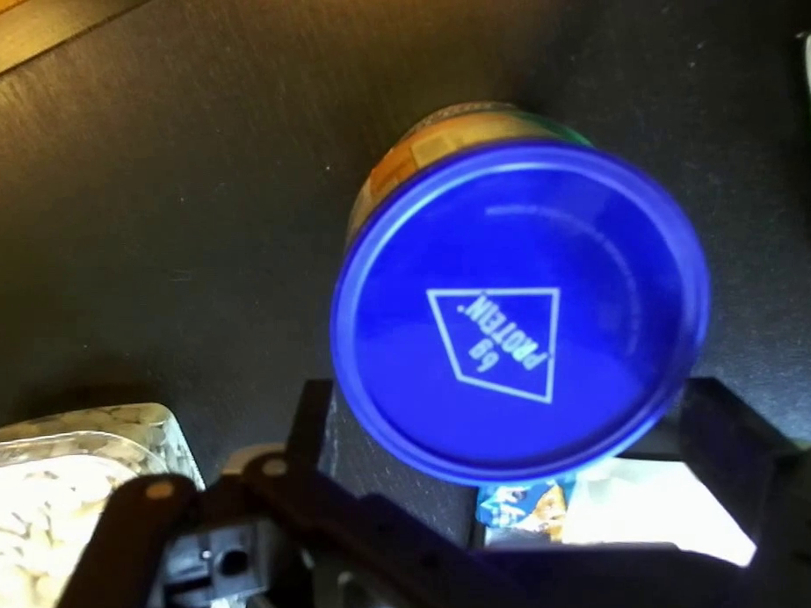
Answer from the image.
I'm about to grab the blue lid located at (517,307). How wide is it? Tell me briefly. It measures about 0.087 m.
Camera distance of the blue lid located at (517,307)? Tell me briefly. Looks like 0.152 m.
